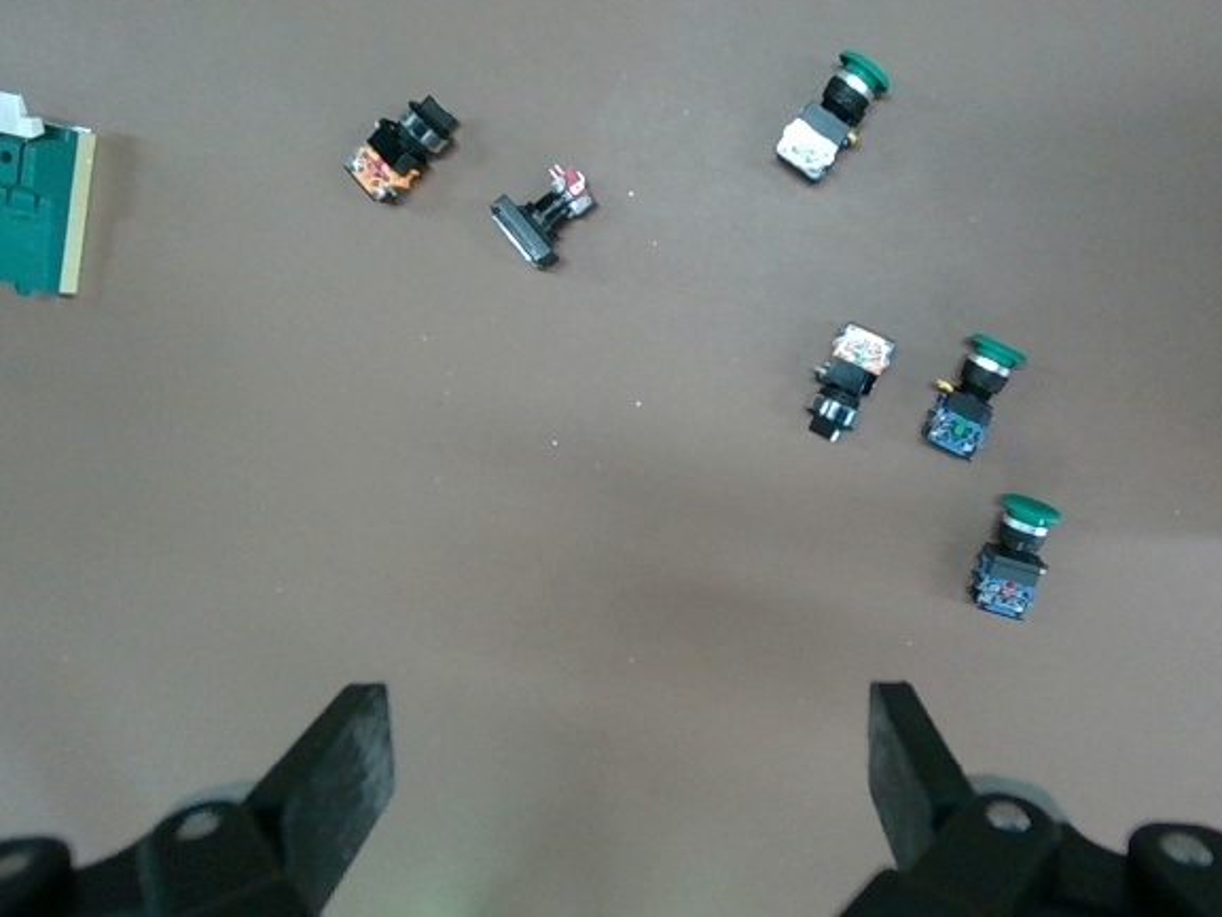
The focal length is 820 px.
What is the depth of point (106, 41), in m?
0.596
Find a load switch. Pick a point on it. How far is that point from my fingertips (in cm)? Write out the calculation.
Where the fingertips would meet: pixel (629, 710), depth ~ 16.4 cm
Load switch: pixel (41, 181), depth ~ 57.8 cm
Ahead = object depth - fingertip depth = 57.8 - 16.4 = 41.4 cm
Right of the fingertips ~ -44.6 cm
Down from the fingertips ~ -22.4 cm
Total distance = sqrt(ahead**2 + right**2 + down**2) = sqrt(41.4**2 + (-44.6)**2 + (-22.4)**2) = 64.8 cm
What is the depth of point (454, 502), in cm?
61.0
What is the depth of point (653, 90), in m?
0.560
